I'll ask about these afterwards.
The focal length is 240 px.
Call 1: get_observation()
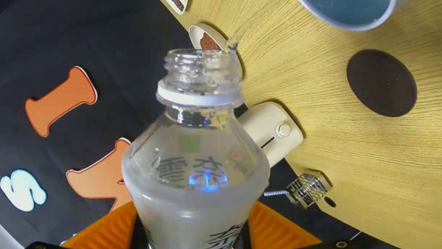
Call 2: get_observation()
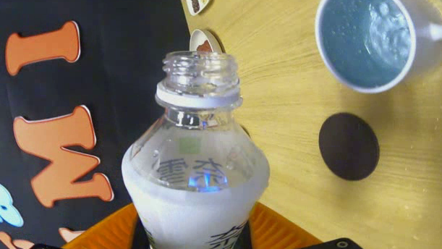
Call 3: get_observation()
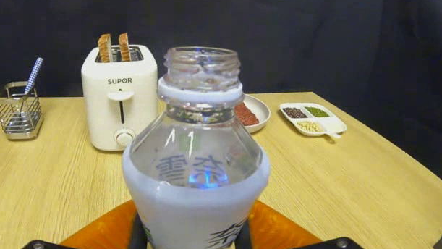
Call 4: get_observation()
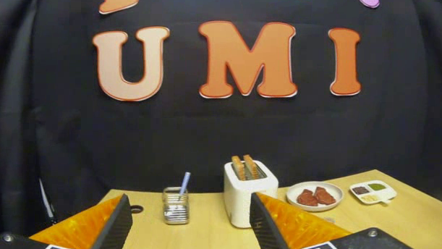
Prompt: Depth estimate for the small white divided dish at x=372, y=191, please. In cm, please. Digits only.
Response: 70.5

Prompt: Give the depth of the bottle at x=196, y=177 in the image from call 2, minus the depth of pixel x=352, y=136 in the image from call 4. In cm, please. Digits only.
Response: -83.2

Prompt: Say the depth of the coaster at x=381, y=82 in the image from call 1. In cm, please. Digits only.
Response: 25.6

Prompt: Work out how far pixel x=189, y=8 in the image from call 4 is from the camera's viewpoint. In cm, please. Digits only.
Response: 78.0

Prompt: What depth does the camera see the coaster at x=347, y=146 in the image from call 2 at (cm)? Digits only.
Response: 29.6

